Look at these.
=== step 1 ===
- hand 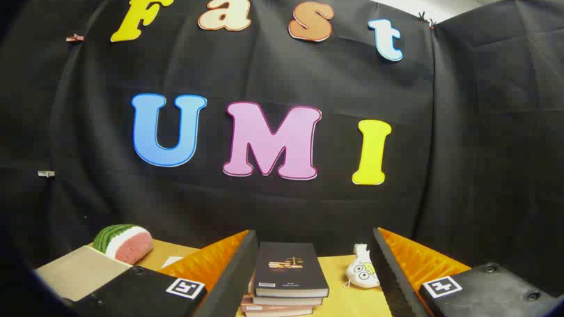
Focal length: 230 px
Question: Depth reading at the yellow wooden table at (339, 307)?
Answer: About 0.466 m.

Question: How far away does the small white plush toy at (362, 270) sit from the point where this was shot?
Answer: 0.560 m.

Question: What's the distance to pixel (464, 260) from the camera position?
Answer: Depth: 0.667 m.

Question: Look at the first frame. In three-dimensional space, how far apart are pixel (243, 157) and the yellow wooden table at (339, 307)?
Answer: It's about 0.696 m.

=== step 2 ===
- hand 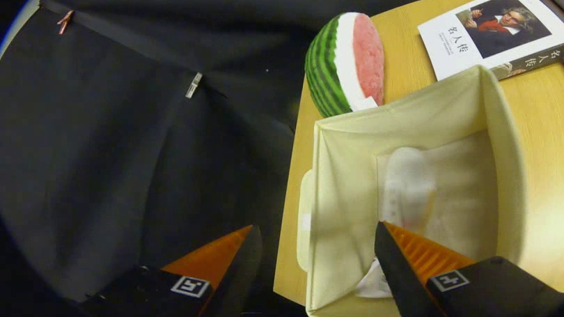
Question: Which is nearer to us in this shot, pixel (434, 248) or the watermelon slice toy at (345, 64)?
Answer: Pixel (434, 248), it seems.

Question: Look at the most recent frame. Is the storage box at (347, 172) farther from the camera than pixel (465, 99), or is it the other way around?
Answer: I'd go with the storage box at (347, 172).

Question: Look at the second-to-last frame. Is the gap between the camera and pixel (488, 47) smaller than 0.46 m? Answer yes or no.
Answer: no

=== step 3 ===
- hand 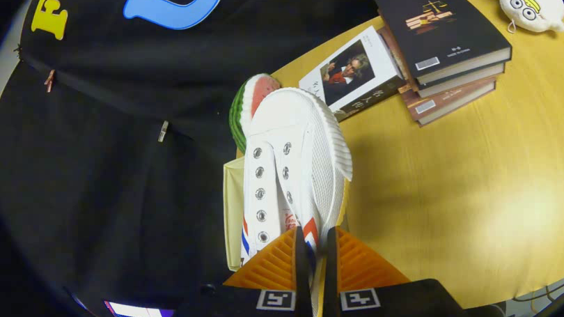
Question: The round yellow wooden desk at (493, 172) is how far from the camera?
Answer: 0.250 m, roughly.

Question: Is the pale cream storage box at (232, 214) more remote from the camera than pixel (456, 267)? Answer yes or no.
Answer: yes

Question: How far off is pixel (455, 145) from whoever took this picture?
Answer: It's 0.312 m away.

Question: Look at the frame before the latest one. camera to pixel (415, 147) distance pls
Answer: Depth: 0.315 m.

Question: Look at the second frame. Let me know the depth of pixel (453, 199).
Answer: It's 0.261 m away.

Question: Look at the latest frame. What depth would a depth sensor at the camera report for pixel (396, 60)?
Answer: I'd estimate 0.354 m.

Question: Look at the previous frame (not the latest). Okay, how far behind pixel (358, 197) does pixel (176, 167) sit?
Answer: It's 0.511 m deeper.

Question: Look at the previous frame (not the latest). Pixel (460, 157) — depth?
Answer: That's 0.264 m.

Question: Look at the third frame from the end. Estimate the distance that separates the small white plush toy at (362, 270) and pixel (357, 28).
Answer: Around 1.170 m, point to point.

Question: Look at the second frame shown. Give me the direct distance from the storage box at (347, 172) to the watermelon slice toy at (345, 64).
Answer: Somewhere around 0.216 m.

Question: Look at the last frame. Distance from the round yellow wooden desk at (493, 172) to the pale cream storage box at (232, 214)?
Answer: ~0.526 m

